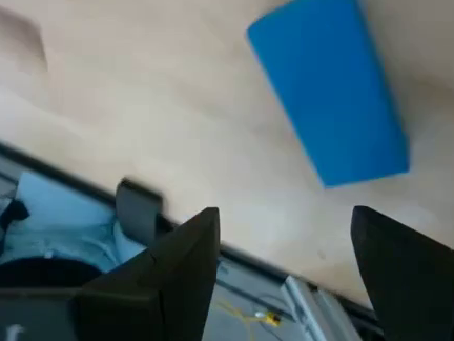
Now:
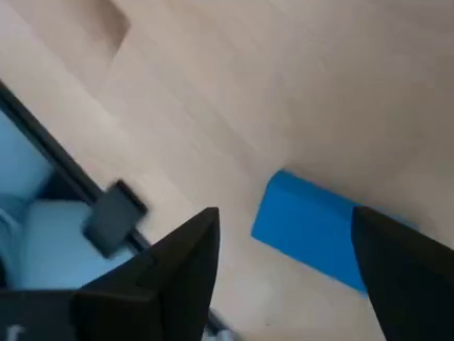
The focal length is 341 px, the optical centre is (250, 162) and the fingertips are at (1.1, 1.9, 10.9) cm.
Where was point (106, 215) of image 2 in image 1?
[129, 214]
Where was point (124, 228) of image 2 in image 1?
[151, 220]
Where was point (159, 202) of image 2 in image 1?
[165, 184]
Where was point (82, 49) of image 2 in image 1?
[22, 74]
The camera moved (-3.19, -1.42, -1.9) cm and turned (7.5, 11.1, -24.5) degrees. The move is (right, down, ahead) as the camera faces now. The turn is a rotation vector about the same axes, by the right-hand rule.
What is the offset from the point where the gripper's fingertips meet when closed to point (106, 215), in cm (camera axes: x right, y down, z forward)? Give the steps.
Same point in image 1: (129, 214)
Lens distortion: small
With the camera's turn undone = (129, 214) rotated by (-7.5, -11.1, 24.5) degrees = (24, 190)
Shift in x = 24 - 106 = -82 px
Pixels from centre = 24 - 250 = -226 px
Depth = (focal length × move right - pixels from centre × move ahead) / shift = (341 × (-3.19) - (-226) × (-1.9)) / (-82) = (-1087.79 - 429.4) / (-82) = -1517.19 / (-82) = 18.5 cm
Right of the camera = (x - centre x) × depth / focal length = (106 - 250) × 18.5 / 341 = -7.8 cm
Down from the camera = (y - centre y) × depth / focal length = (215 - 162) × 18.5 / 341 = 2.9 cm
From the fingertips = (right, down, depth) - fingertips = (-7.8, 2.9, 18.5) - (1.1, 1.9, 10.9) = (-8.9, 1.0, 7.6) cm
Between the fingers? no
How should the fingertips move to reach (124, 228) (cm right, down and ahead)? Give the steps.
Same point in image 1: (151, 220)
Lens distortion: small
With the camera's turn undone = (151, 220) rotated by (-7.5, -11.1, 24.5) degrees = (45, 206)
Shift in x = 45 - 124 = -79 px
Pixels from centre = 45 - 250 = -205 px
Depth = (focal length × move right - pixels from centre × move ahead) / shift = (341 × (-3.19) - (-205) × (-1.9)) / (-79) = (-1087.79 - 389.5) / (-79) = -1477.29 / (-79) = 18.7 cm
Right of the camera = (x - centre x) × depth / focal length = (124 - 250) × 18.7 / 341 = -6.9 cm
Down from the camera = (y - centre y) × depth / focal length = (228 - 162) × 18.7 / 341 = 3.6 cm
From the fingertips = (right, down, depth) - fingertips = (-6.9, 3.6, 18.7) - (1.1, 1.9, 10.9) = (-8.0, 1.7, 7.8) cm
Between the fingers? no
